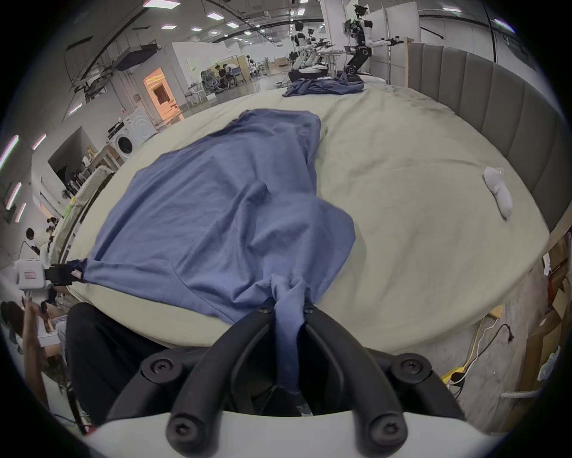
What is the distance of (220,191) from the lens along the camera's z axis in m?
0.25

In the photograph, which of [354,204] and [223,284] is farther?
[354,204]

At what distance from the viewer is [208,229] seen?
0.648ft

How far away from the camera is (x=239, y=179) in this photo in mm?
248

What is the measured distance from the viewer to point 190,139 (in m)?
0.48

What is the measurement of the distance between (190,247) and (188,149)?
371 millimetres

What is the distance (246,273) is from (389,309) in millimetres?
139

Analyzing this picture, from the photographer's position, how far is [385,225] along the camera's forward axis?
0.571 ft

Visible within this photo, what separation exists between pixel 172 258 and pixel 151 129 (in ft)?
10.73

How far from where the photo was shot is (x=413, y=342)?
0.332ft

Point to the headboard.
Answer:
(495,102)

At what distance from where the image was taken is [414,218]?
0.17m

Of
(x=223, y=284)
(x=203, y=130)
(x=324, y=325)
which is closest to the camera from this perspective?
(x=324, y=325)

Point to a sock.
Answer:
(498,190)

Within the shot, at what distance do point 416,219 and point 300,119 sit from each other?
31.8 centimetres

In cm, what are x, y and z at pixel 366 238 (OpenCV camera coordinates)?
(8.7, 1.0, 17.0)

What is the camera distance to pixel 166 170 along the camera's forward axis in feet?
1.17

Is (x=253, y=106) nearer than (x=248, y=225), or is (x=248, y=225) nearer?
(x=248, y=225)

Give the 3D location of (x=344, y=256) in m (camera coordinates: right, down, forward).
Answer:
(0.056, 0.026, 0.155)
